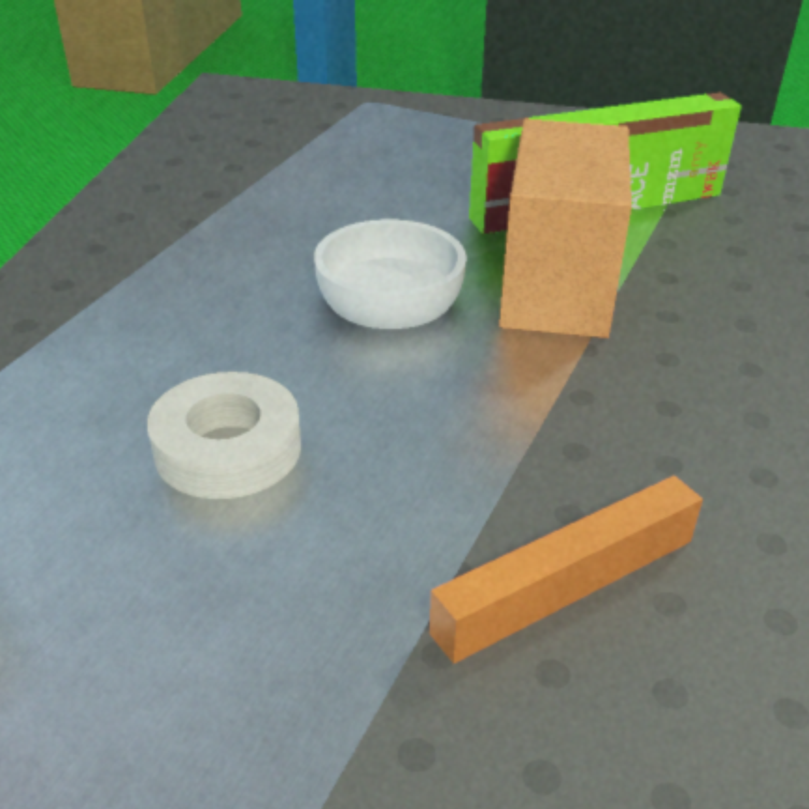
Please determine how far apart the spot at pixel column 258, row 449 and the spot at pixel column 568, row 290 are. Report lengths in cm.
18.4 cm.

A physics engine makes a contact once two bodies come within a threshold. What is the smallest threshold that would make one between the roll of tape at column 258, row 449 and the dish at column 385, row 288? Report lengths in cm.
7.7 cm.

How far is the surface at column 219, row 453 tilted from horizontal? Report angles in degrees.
0°.

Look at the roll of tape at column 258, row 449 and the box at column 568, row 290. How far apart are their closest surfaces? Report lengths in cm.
13.0 cm.

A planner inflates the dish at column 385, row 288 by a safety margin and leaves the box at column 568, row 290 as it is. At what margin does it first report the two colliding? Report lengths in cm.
2.2 cm.

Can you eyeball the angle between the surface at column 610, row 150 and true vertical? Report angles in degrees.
90°.

